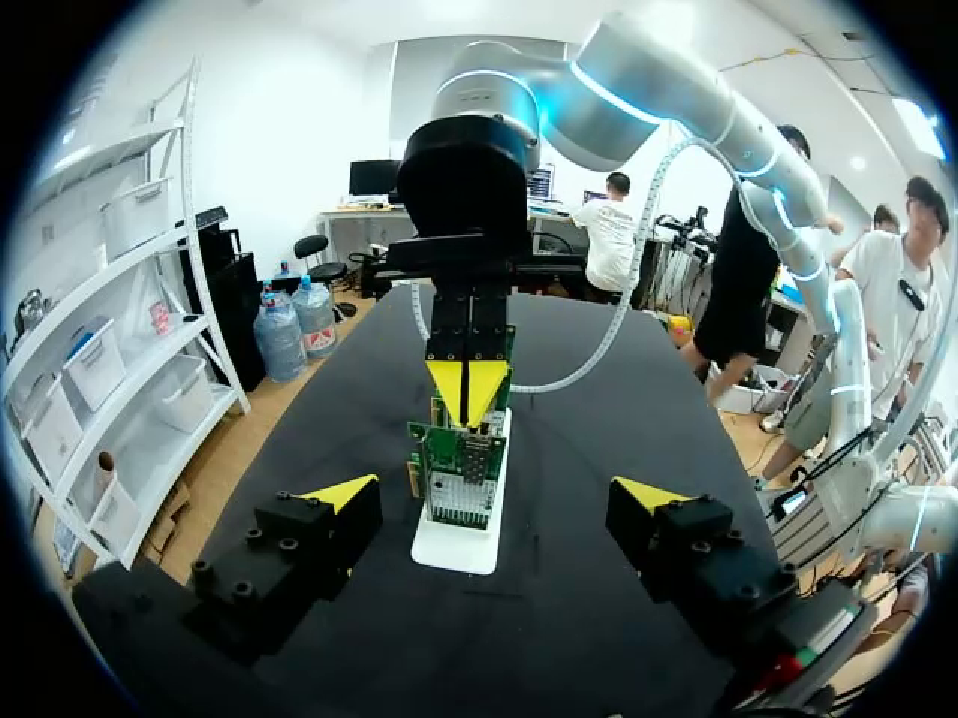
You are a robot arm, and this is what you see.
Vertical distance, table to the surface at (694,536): 23.2 cm
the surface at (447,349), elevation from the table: 20.2 cm
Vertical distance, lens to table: 29.8 cm
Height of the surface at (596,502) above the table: 0.0 cm
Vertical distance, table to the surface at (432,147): 30.9 cm
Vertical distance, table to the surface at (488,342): 20.7 cm
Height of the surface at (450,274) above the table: 23.2 cm
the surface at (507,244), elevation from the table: 25.3 cm
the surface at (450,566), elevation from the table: 0.0 cm
